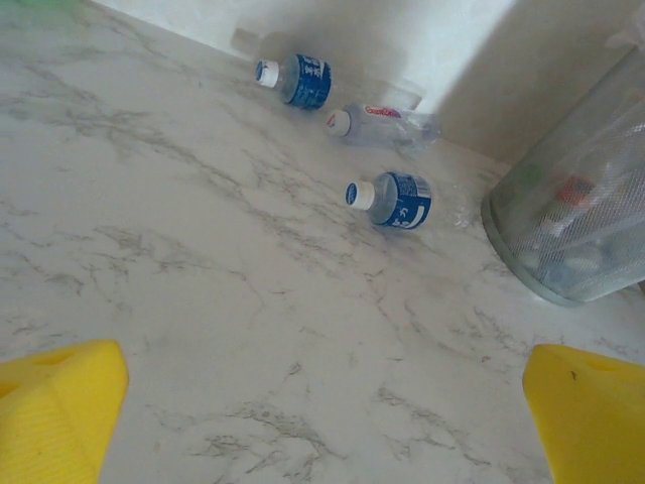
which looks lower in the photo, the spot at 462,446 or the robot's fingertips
the spot at 462,446

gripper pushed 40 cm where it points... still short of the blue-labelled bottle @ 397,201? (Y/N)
N

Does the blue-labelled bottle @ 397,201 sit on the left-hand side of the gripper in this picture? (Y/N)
N

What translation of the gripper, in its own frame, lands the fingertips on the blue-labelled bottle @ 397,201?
7.6 cm right / 10.3 cm down / 33.0 cm forward

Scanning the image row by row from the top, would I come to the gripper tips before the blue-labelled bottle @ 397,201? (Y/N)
N

